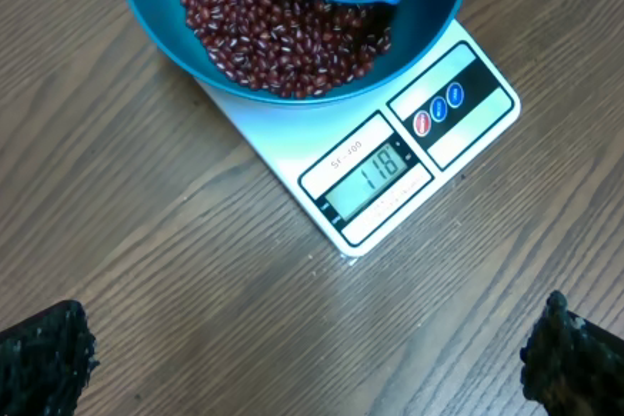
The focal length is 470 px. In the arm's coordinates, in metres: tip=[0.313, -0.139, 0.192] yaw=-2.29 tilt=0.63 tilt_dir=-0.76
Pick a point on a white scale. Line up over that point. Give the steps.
White scale: pixel (363, 153)
Going straight down, the gripper lands at: (307, 274)
Error right in the image: about 0.033 m
Error up in the image: about 0.073 m
Image right, in the arm's axes = (cos(yaw), sin(yaw)) = (cos(-2.29), sin(-2.29)) = (-0.659, -0.752)
Image up, in the arm's axes = (-sin(yaw), cos(yaw)) = (0.752, -0.659)
Move = error right * image right + error up * image up = 0.033 * (-0.659, -0.752) + 0.073 * (0.752, -0.659) = (0.033, -0.073) m
Goal = tip + move = (0.313, -0.139) + (0.033, -0.073) = (0.346, -0.212) m
Length of the move = sqrt(0.033^2 + (-0.073)^2) = 0.080 m
Lined up to begin with (within 0.02 m)? 0.080 >= 0.02, so no
